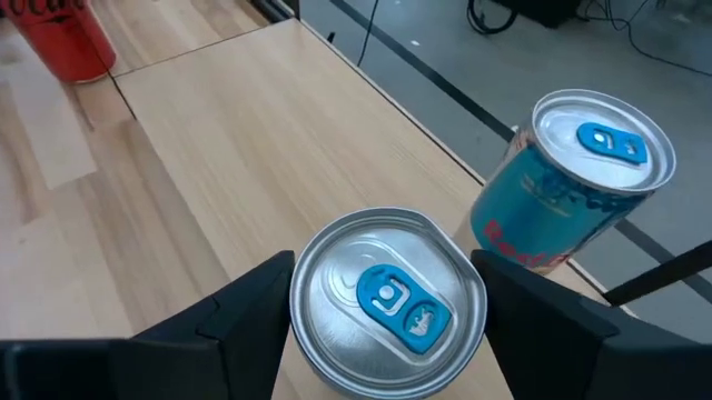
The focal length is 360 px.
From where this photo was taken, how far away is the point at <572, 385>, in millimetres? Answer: about 64 mm
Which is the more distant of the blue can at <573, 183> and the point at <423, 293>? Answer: the blue can at <573, 183>
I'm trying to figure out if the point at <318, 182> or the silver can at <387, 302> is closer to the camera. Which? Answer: the silver can at <387, 302>
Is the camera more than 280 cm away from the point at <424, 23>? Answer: no
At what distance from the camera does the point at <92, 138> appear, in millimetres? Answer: about 355 mm
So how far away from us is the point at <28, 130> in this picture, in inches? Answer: about 14.0 in
